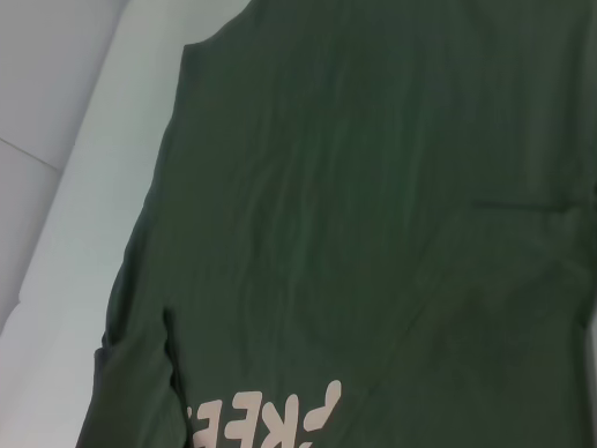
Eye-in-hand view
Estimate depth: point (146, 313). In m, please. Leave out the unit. 0.639
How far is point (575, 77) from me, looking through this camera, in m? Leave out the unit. 0.381
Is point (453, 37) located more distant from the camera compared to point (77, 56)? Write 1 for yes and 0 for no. 0
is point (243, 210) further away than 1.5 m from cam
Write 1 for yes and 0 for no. 0
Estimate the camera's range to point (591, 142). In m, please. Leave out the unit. 0.351
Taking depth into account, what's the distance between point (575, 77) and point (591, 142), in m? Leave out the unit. 0.048
